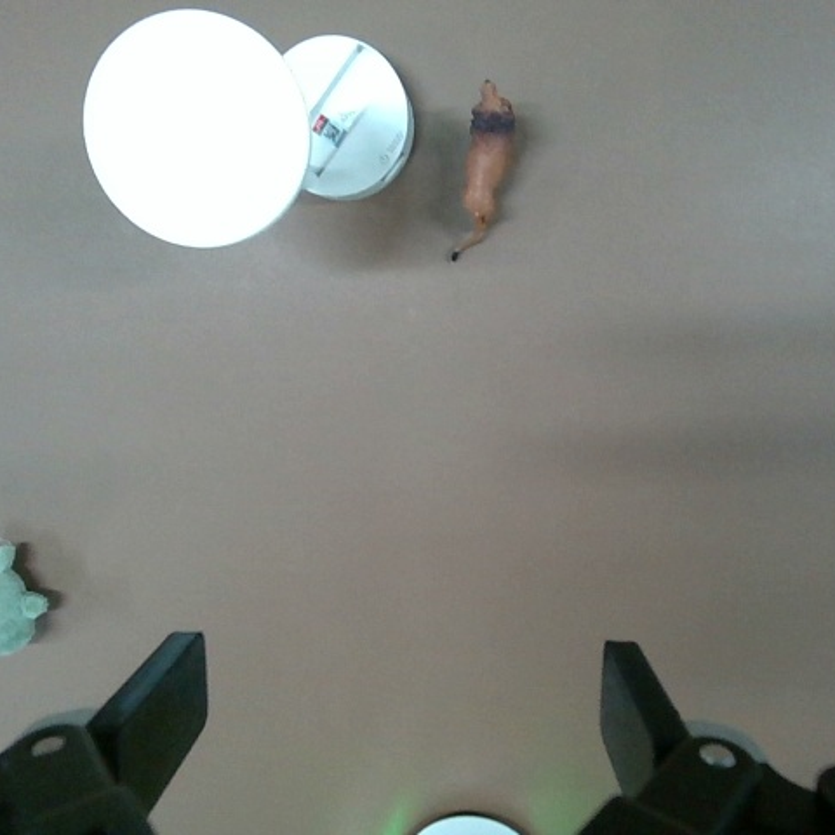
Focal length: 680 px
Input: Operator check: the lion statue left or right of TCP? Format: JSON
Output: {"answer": "right"}
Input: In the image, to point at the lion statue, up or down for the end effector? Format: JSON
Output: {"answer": "up"}
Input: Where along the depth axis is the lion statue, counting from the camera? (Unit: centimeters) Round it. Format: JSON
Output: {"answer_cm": 50}
